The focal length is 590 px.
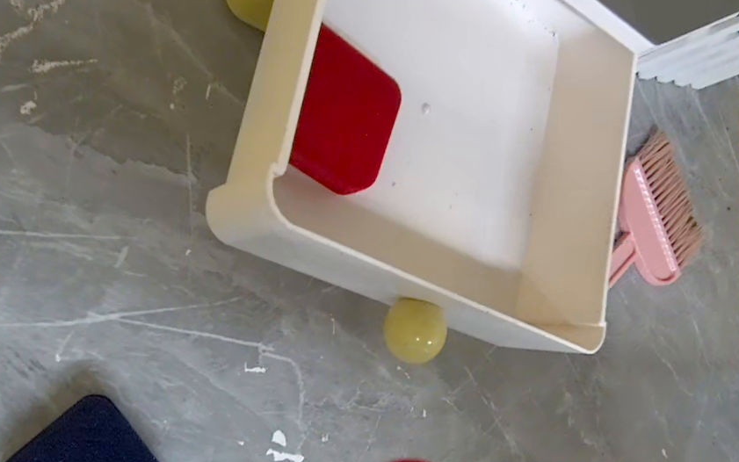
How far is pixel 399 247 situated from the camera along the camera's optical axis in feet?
0.973

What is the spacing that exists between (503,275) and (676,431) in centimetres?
35.9

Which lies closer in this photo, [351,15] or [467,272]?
[351,15]

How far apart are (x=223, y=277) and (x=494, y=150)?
0.167 metres

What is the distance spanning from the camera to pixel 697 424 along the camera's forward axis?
601 millimetres

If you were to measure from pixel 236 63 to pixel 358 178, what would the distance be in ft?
0.418

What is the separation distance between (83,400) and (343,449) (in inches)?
6.12

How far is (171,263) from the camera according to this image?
0.990 ft

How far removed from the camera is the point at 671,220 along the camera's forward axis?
601 mm

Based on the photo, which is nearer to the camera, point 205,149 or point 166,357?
point 166,357

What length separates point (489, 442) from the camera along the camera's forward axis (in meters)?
0.420

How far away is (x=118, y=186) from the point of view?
0.955ft

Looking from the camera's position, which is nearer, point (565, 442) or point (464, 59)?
point (464, 59)

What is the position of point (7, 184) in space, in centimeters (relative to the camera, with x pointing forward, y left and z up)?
(26.2, 16.4, 1.9)

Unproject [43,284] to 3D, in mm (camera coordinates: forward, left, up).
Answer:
(264, 150, -23)

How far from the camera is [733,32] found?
0.535 meters

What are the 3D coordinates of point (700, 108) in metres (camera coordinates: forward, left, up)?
(0.691, -0.370, 0.126)

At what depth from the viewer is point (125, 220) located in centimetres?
29.1

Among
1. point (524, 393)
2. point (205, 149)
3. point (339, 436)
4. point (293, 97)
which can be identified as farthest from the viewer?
point (524, 393)

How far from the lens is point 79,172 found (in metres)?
0.281

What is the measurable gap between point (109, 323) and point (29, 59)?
122 mm

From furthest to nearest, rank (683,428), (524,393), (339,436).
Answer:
1. (683,428)
2. (524,393)
3. (339,436)

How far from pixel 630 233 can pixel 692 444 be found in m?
0.217
